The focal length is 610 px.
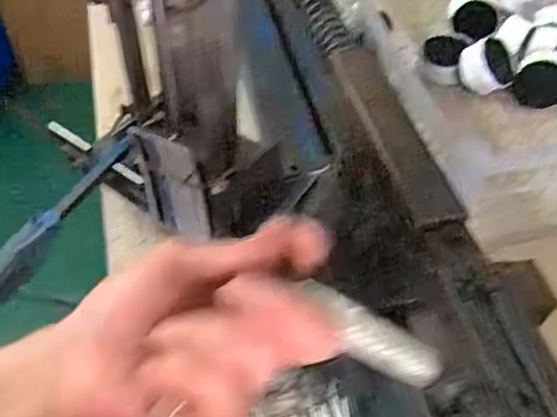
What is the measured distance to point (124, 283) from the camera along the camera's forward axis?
252mm

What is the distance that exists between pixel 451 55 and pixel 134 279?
49.6 cm

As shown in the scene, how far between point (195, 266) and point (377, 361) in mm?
88

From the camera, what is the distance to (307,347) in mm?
245

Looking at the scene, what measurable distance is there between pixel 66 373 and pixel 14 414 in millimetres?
32

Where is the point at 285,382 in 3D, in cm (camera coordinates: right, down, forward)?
(0.2, 12.9, 44.4)

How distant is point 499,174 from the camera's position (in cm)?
45.8

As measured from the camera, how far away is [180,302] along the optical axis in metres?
0.245

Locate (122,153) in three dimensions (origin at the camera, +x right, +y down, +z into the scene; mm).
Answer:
(-126, -42, 473)

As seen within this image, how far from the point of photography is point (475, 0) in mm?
660

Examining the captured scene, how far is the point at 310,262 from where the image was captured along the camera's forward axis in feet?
0.832

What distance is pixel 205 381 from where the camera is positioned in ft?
0.736

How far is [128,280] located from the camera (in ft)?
0.830

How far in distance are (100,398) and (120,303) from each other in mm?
40

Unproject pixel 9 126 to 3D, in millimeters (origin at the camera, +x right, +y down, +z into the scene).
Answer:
(-514, -154, 1115)

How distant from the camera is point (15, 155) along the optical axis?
1.213 metres
